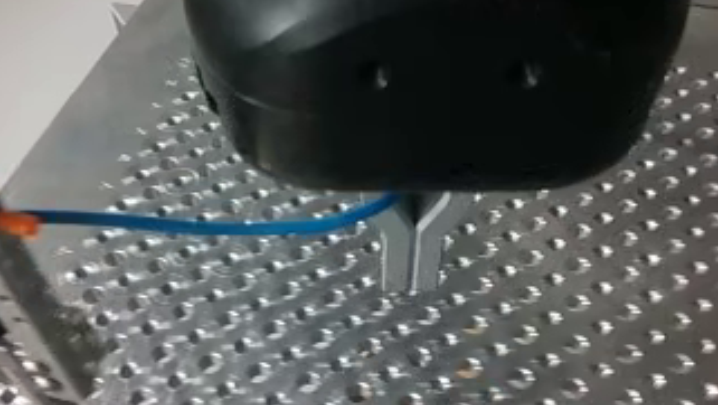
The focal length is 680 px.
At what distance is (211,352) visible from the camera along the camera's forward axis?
0.886 ft

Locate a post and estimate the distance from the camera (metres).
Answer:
(23, 307), 0.118 metres

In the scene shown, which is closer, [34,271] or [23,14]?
[34,271]

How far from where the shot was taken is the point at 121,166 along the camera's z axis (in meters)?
0.340

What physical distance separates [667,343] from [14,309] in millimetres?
242

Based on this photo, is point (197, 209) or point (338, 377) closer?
point (338, 377)

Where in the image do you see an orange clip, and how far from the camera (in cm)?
[3, 220], 10.4 cm

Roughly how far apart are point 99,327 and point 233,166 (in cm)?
10.2

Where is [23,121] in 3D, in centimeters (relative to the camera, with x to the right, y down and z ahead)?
(-68.4, -16.3, 139.8)

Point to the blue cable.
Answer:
(213, 227)

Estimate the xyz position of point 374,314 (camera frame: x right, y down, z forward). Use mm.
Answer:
(7, 47, 284)

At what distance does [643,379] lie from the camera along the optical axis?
0.262m

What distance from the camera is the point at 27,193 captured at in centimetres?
32.7

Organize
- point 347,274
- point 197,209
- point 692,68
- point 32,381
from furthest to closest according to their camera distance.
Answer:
point 692,68 > point 197,209 > point 347,274 > point 32,381

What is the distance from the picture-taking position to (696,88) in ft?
1.233

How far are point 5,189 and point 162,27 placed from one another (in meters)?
0.142

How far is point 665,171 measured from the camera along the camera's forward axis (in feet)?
1.098

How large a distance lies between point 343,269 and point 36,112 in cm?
131.3

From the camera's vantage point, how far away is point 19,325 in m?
0.122

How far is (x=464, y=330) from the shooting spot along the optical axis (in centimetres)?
27.7
